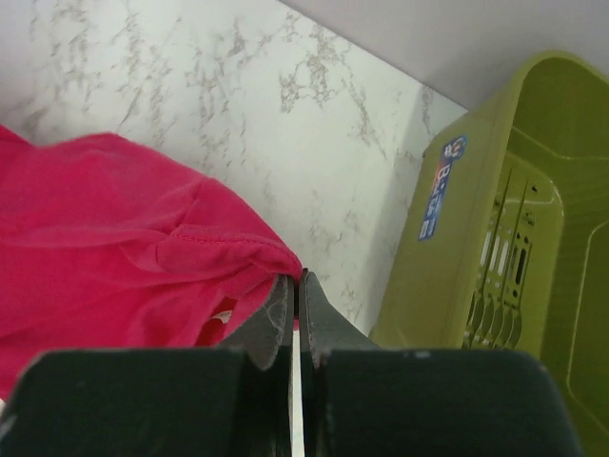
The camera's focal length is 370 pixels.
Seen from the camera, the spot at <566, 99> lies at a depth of 15.8 in.
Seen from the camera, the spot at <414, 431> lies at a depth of 1.2 in.
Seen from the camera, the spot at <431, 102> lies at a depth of 20.2 in.
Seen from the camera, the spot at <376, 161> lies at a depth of 18.6 in.
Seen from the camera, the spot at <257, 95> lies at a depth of 17.3 in.
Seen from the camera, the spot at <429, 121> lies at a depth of 20.0 in.
